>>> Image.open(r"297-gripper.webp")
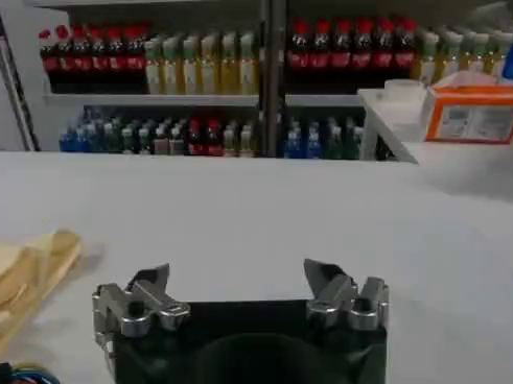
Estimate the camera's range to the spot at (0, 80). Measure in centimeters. 198.2
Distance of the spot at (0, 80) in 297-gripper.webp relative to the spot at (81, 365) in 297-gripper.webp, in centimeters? 238.1
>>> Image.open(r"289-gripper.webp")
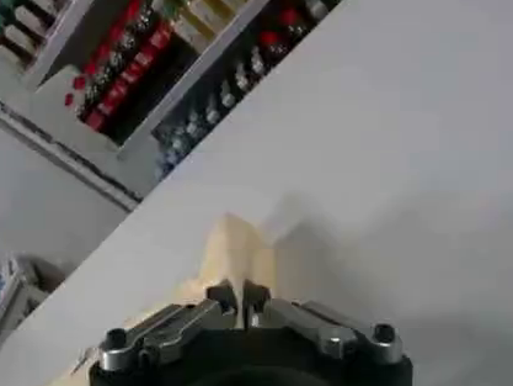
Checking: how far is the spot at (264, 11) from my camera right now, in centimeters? 126.6
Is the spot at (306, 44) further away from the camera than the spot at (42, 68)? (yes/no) no
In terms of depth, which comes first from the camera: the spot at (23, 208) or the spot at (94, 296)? spot at (94, 296)
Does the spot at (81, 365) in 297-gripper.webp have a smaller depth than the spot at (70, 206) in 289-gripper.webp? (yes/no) yes
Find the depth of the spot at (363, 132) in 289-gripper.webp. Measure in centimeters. 26.6
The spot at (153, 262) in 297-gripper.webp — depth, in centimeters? 36.4
